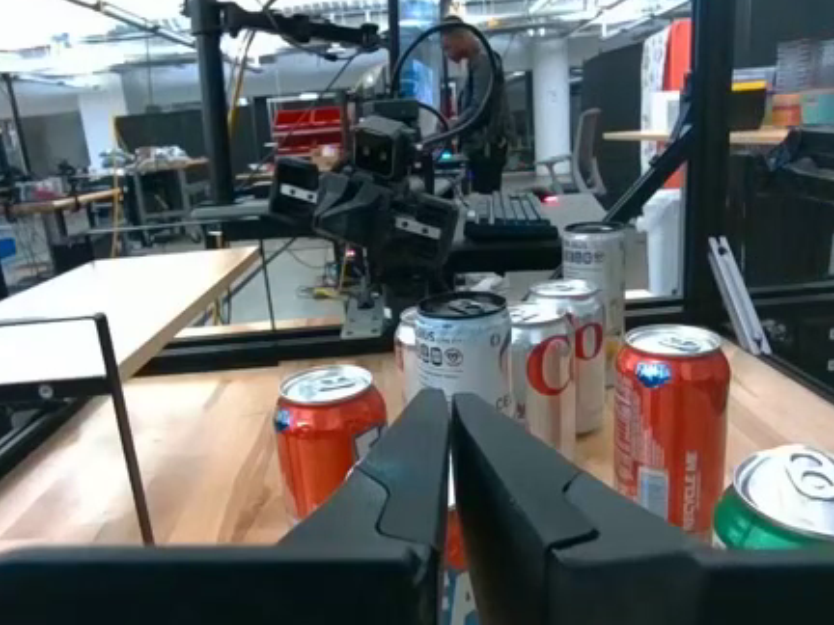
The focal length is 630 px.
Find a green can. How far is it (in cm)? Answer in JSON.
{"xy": [804, 498], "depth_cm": 21.3}
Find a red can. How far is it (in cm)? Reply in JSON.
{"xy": [670, 402], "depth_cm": 35.8}
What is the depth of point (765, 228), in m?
2.84
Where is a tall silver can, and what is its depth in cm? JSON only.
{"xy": [564, 294], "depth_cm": 49.6}
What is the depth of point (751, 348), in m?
0.67
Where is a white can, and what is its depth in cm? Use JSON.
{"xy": [460, 319], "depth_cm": 34.4}
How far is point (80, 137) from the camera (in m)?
5.04
